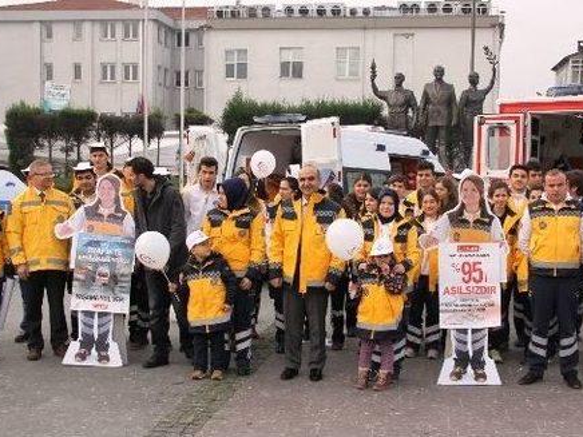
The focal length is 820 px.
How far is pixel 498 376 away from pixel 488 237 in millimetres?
1186

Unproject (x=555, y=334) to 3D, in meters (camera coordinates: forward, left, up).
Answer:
(7.54, -2.45, -1.08)

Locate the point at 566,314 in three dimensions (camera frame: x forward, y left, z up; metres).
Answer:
(6.69, -2.26, -0.79)

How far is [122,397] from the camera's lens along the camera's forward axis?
6.51 m

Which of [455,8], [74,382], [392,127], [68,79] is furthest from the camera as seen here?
[68,79]

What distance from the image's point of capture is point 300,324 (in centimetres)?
715

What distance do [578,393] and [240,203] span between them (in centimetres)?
322

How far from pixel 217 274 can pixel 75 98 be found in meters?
52.4

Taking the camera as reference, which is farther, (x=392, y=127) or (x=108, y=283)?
(x=392, y=127)

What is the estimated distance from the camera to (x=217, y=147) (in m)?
15.0

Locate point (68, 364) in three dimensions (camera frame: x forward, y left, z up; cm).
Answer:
(756, 202, -132)

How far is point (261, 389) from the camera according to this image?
6.77 metres

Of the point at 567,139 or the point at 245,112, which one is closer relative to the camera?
the point at 567,139

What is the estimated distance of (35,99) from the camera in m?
56.3

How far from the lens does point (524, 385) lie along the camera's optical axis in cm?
684

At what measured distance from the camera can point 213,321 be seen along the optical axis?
6.99 meters

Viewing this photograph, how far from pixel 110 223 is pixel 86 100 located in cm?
5141

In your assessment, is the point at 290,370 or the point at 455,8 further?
the point at 455,8

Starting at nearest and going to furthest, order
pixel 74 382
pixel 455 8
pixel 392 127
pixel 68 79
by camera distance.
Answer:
1. pixel 74 382
2. pixel 392 127
3. pixel 455 8
4. pixel 68 79

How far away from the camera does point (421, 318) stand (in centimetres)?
797

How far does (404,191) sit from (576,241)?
9.00 ft

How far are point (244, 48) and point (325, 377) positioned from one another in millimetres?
43245

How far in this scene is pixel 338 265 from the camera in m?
6.85
